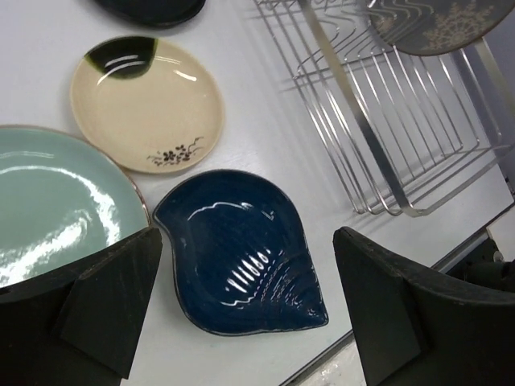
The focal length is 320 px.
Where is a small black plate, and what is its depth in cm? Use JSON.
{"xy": [421, 27], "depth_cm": 45.4}
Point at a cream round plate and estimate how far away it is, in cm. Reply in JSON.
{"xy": [147, 104], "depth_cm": 33.3}
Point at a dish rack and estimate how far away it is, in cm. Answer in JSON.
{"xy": [421, 104], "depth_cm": 54.6}
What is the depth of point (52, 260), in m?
0.267
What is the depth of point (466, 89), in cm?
62.3
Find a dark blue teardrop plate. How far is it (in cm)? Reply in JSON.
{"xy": [244, 271], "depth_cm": 32.0}
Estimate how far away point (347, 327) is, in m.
0.386
